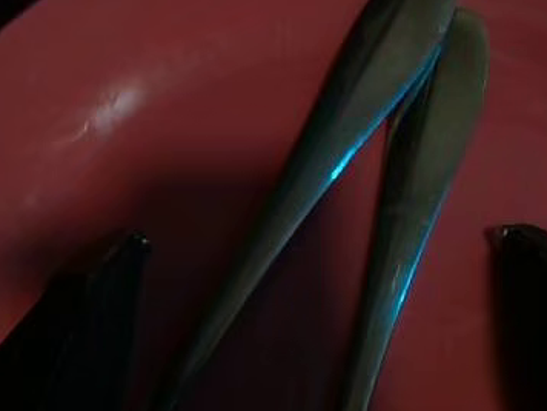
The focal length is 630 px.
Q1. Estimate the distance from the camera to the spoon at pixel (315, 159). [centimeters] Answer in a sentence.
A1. The spoon at pixel (315, 159) lies at roughly 10.7 cm from the camera.

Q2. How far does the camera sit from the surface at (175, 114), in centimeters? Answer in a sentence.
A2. Seen from the camera, the surface at (175, 114) lies at a depth of 12.2 cm.

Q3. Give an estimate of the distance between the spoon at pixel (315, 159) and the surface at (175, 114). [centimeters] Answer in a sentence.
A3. The estimated distance from the surface at (175, 114) to the spoon at pixel (315, 159) is 3.2 cm.

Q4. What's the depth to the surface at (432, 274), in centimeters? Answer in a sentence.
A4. The camera sees the surface at (432, 274) at a depth of 10.6 cm.

